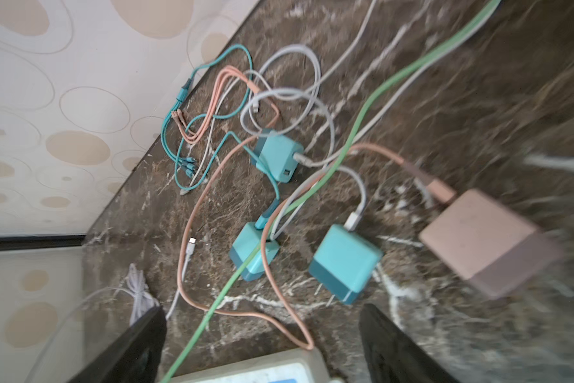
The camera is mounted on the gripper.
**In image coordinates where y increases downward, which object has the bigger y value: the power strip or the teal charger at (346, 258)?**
the power strip

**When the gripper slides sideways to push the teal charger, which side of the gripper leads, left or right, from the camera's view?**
right

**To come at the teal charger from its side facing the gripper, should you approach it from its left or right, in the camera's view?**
left

